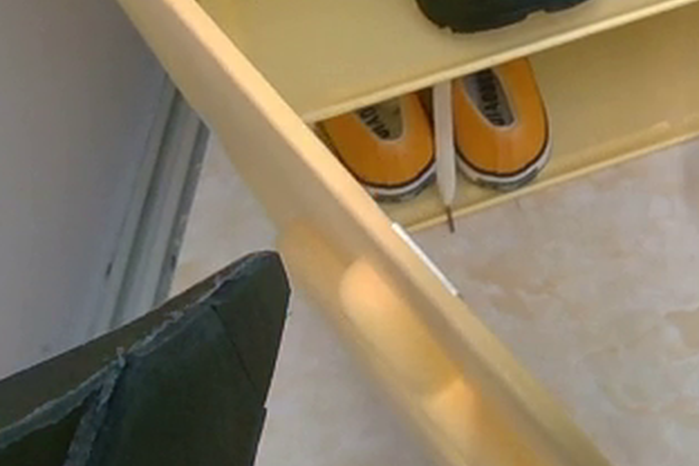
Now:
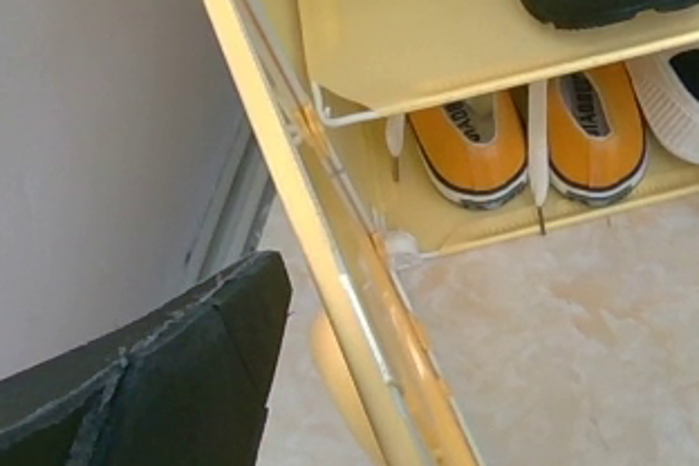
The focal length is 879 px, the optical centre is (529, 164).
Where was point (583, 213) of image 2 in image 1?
[493, 198]
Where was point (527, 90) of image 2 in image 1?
[432, 89]
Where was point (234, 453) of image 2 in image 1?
on the gripper
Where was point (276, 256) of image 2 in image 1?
on the gripper
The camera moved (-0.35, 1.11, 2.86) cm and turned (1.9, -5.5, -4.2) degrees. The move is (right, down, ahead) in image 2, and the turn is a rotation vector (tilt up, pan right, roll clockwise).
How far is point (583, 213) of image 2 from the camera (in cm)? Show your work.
Same point in image 1: (493, 198)
Lens distortion: small
Without the rotation = (493, 198) rotated by (-1.9, 5.5, 4.2) degrees = (574, 228)
Parallax in y = 228 - 213 = 15 px
Pixels from centre = 228 - 164 = 64 px
Depth = (focal length · move down - pixels from centre · move ahead) / parallax = (879 · 1.11 - 64 · 2.86) / 15 = (975.69 - 183.04) / 15 = 792.65 / 15 = 52.8 cm
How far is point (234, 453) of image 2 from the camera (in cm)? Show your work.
Same point in image 1: it moves with the camera, so can't triangulate
Depth by eye ≈ 12.8 cm
